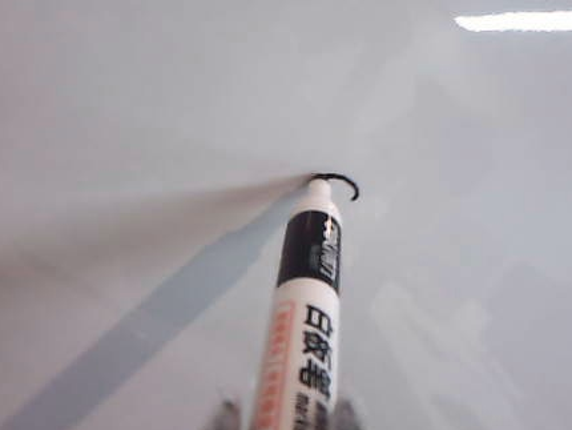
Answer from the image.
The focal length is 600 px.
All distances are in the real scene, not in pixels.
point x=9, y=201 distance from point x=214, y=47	7.9 cm
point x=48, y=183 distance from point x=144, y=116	3.5 cm
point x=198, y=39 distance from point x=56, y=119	5.0 cm
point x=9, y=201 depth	19.4 cm
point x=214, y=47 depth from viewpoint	19.4 cm
